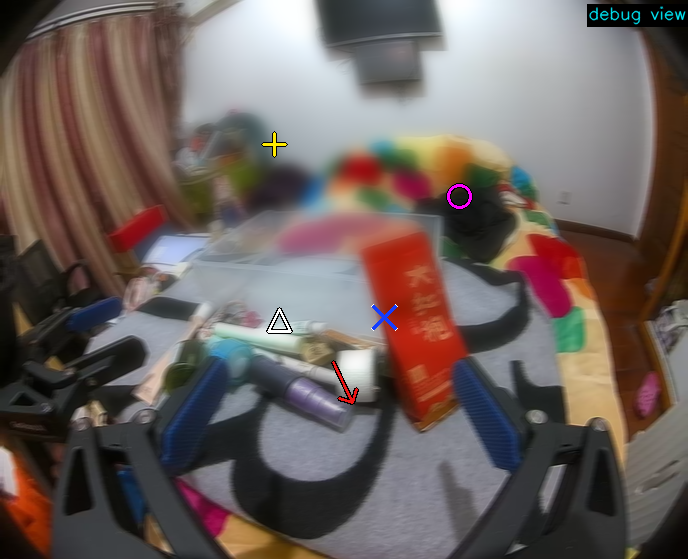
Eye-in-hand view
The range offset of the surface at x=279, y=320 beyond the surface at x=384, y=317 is 10.4 cm.
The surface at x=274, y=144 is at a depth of 178.1 cm.
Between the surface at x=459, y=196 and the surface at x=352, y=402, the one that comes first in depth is the surface at x=352, y=402.
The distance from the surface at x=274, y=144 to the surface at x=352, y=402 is 203.1 cm.
